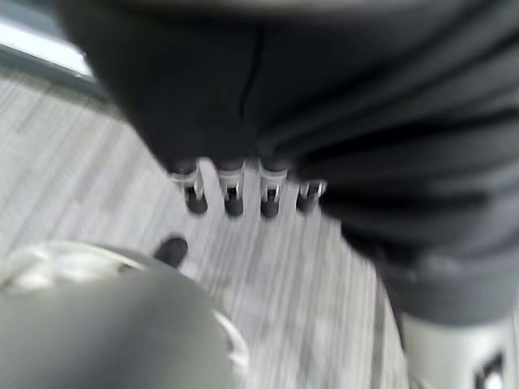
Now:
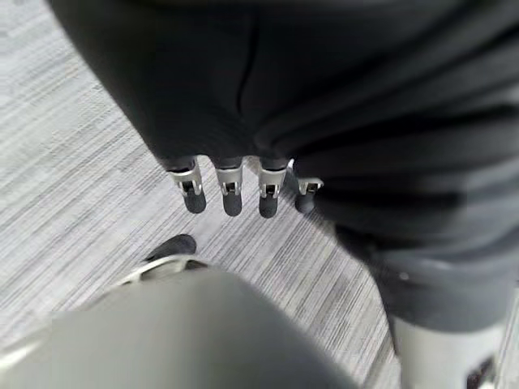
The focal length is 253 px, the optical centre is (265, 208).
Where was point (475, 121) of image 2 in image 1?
on the gripper
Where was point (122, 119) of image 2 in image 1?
[76, 147]
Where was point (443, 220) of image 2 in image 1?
on the gripper
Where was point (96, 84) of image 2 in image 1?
[36, 123]
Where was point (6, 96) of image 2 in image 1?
out of view
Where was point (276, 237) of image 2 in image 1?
hidden
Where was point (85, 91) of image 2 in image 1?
[28, 134]
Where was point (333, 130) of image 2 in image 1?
on the gripper
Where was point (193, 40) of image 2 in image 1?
on the gripper
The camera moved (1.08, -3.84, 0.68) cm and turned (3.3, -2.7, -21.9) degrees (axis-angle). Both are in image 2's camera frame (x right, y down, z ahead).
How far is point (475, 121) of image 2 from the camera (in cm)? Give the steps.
Match in image 1: it moves with the camera, so can't triangulate
Depth by eye: about 5.0 cm
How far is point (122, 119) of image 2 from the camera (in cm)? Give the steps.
Match in image 1: (76, 147)
Lens distortion: small
Without the rotation = (76, 147) rotated by (-3.3, 2.7, 21.9) degrees = (129, 103)
Shift in y = 103 - 119 = -16 px
Pixels from centre = 103 - 208 = -105 px
Depth = (focal length * move down - pixels from centre * move ahead) / shift = (253 * (-3.84) - (-105) * 0.68) / (-16) = (-971.52 - (-71.4)) / (-16) = -900.12 / (-16) = 56.3 cm
